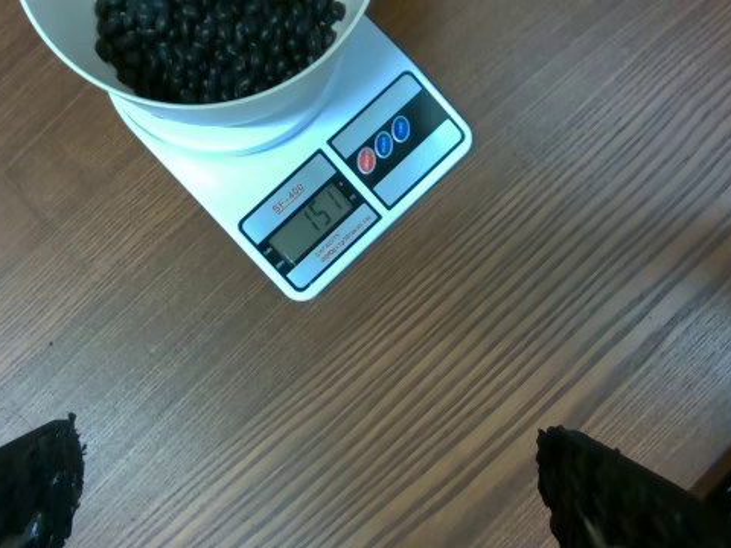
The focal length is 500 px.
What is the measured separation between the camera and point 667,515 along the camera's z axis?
6.9 centimetres

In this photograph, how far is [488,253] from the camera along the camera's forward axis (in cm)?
32.2

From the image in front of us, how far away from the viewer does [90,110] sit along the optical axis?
0.301 m

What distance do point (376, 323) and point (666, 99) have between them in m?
0.243

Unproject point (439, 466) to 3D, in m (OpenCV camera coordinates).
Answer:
(0.045, 0.119, 0.309)

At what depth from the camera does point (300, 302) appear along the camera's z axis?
1.005 feet

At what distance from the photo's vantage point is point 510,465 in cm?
31.4

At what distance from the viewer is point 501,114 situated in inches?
12.97

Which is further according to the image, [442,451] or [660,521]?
[442,451]

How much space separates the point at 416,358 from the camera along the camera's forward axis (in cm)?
31.2

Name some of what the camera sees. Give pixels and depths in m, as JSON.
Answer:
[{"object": "display", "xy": [317, 216], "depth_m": 0.292}]

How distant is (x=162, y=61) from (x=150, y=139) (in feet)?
0.152

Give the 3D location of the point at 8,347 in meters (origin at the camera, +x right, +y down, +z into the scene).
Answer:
(-0.220, 0.046, 0.285)

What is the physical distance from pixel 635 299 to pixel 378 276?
0.166 meters

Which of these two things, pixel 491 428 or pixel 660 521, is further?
pixel 491 428

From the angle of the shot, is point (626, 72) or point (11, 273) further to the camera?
point (626, 72)

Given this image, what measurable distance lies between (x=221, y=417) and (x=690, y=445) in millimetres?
295

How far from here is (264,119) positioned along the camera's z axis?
269 mm
